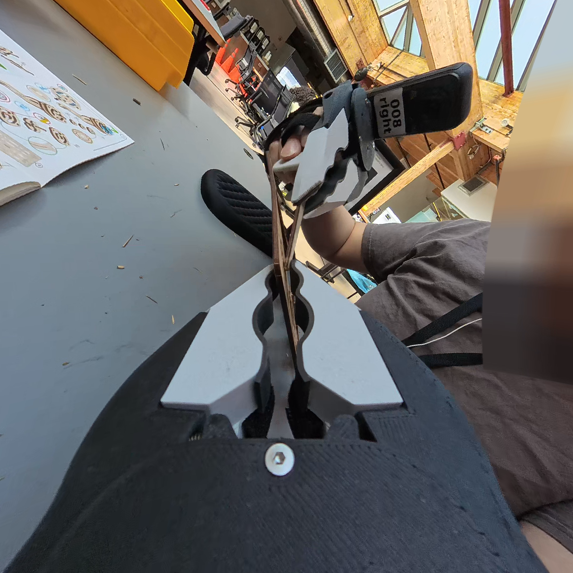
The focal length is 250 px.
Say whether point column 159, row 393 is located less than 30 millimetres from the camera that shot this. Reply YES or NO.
NO.

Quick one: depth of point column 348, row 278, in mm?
About 2167 millimetres.

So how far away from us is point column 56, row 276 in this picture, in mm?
About 144 millimetres.

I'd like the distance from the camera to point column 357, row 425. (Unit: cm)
About 6.0 centimetres.

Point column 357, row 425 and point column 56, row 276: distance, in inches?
About 6.9 inches.

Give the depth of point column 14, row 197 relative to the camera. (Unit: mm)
About 147 millimetres.

